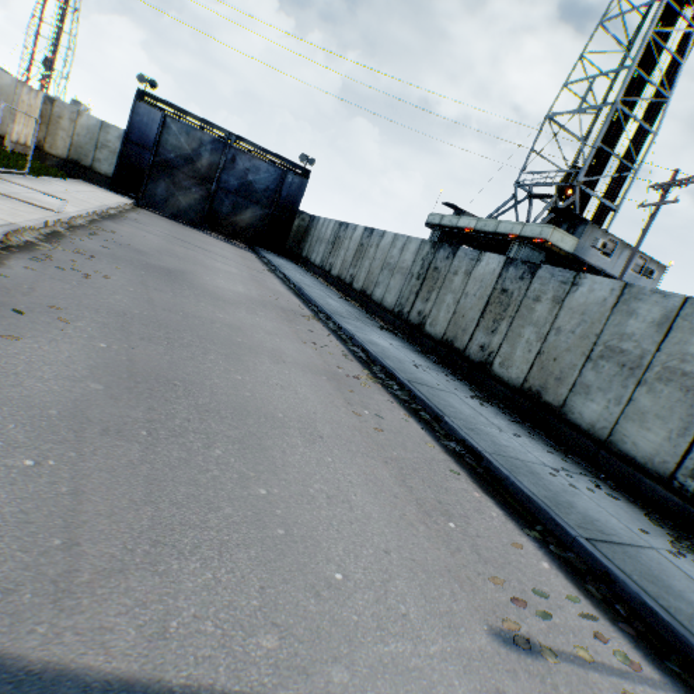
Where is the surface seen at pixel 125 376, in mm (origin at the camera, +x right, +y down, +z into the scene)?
(-2428, 327, 4962)

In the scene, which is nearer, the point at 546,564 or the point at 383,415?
the point at 546,564

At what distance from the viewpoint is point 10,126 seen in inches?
891

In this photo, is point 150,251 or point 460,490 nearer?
point 460,490

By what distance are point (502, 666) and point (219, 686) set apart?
1929 mm

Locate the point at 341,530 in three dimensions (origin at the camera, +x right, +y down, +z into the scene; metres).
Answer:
(-0.04, 1.55, 3.76)

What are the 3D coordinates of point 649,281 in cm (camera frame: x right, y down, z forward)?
(1756, -380, 2577)

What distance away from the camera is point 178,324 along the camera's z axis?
24.8 feet

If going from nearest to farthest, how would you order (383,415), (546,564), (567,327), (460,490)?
(546,564)
(460,490)
(383,415)
(567,327)

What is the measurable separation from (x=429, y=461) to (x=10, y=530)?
4.62m

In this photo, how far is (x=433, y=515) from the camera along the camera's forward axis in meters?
4.63

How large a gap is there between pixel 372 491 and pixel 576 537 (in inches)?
96.4

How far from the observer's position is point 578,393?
8.88 meters

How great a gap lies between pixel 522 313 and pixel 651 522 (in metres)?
5.58

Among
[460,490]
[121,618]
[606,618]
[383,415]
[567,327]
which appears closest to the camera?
[121,618]

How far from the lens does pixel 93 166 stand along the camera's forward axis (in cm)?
2697

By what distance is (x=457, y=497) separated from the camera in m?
5.29

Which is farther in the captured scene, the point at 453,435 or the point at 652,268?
the point at 652,268

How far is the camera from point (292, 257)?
3221cm

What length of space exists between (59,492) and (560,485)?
6269 millimetres

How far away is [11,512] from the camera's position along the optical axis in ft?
8.78

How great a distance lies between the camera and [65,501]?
2919 millimetres

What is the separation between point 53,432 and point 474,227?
28384mm
